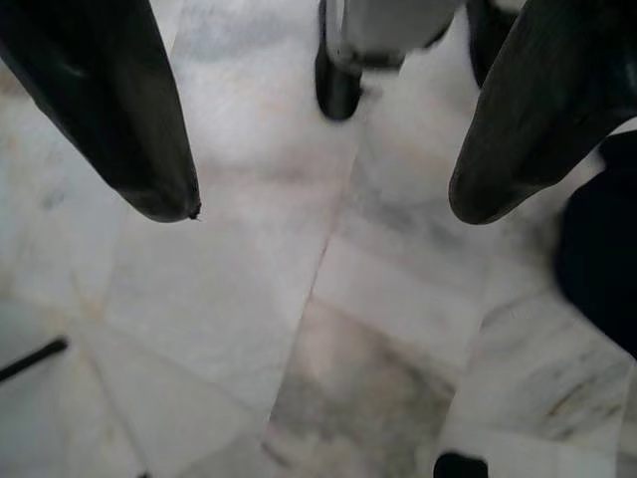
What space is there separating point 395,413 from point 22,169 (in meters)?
0.69

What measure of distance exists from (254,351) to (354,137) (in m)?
0.37

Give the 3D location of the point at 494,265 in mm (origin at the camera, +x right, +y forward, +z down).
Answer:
(287, 647, 32)

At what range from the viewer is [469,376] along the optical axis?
65.9 centimetres

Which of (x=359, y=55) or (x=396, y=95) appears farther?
(x=396, y=95)

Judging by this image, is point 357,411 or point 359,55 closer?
point 359,55

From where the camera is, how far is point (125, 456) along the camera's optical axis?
24.53 inches

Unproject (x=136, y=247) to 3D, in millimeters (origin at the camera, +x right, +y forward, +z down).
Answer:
(-276, 600, 3)

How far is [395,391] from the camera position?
64.8 cm

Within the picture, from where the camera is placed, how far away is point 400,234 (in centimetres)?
62.8

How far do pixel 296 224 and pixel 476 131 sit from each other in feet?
1.74

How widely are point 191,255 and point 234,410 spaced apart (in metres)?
0.26

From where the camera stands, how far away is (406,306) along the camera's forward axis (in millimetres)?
638

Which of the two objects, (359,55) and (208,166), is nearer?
(359,55)

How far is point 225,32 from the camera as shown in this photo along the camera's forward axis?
1.907 ft

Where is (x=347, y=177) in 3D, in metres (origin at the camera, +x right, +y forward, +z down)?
(0.045, 0.614, -0.105)

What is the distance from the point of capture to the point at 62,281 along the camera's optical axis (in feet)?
1.95

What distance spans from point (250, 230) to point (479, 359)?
0.43 metres

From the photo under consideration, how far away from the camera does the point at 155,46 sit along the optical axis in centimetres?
8.5

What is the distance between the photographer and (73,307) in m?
0.60

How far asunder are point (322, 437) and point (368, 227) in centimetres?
34.8
